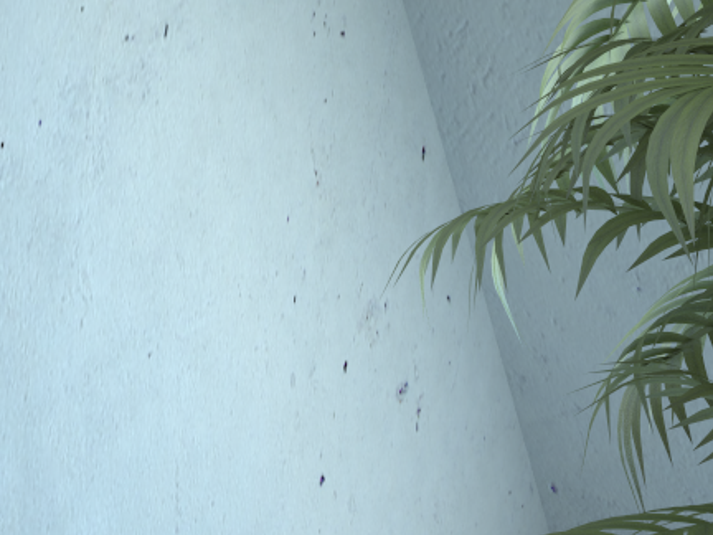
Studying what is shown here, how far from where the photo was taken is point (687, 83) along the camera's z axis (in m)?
0.61

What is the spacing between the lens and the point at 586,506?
2.72m

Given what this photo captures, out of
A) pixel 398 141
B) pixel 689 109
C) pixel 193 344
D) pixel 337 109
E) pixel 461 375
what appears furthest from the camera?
pixel 461 375

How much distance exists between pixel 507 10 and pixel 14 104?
85 cm

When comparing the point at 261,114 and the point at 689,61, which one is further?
the point at 261,114

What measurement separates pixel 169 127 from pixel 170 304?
221 millimetres

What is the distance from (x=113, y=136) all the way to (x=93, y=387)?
0.97ft

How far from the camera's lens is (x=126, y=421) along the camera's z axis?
1.77 meters

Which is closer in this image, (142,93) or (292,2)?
(142,93)

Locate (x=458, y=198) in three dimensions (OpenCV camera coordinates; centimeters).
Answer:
(16, -11, 242)

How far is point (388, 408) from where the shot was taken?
2288 mm

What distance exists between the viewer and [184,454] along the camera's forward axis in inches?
73.6

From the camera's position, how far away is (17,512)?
63.9 inches

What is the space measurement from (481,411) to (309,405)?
526mm

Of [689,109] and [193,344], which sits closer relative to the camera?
[689,109]

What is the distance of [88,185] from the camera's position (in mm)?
1670

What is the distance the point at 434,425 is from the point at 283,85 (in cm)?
70

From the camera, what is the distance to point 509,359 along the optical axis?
2.59 meters

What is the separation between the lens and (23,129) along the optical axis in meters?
1.57

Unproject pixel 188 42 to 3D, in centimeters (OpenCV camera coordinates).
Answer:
(-21, -28, 180)

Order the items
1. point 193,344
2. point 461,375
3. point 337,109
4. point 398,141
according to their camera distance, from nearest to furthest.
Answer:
point 193,344 < point 337,109 < point 398,141 < point 461,375

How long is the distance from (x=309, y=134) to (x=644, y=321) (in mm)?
923

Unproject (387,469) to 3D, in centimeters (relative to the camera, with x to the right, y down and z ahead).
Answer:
(4, 31, 230)
